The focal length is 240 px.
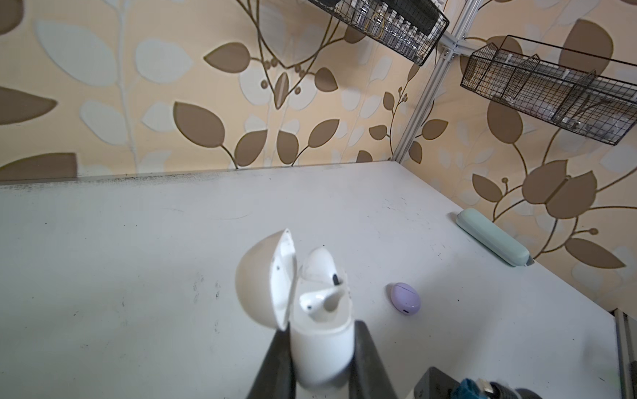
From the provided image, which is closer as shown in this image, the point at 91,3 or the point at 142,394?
the point at 142,394

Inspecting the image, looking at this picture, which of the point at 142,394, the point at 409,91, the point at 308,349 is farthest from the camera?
the point at 409,91

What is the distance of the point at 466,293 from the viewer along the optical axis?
18.57 inches

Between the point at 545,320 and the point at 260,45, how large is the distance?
765mm

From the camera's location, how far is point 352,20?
1.299 feet

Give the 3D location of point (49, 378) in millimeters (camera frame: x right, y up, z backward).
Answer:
(-231, -143, -217)

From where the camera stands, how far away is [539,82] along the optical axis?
0.623 metres

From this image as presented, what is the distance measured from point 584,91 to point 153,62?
89.7 cm

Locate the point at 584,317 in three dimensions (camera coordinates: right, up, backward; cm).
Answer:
(59.5, -24.5, -53.5)

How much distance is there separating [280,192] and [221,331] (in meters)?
0.304

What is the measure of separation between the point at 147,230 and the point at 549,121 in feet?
3.002

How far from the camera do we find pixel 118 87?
39.1cm

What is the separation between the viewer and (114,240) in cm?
33.5

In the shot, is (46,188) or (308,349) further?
(46,188)

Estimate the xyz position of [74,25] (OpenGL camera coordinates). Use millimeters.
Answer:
(-328, 218, -330)

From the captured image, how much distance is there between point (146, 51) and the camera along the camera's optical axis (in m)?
0.386

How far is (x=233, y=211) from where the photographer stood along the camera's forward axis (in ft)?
1.481

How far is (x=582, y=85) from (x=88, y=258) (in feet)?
3.271

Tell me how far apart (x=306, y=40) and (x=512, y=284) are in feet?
2.245

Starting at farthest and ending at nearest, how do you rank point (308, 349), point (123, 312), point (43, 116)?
point (43, 116), point (123, 312), point (308, 349)

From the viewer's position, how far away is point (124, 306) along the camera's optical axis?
276 millimetres

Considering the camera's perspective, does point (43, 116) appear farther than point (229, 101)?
No

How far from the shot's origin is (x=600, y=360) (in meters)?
0.444
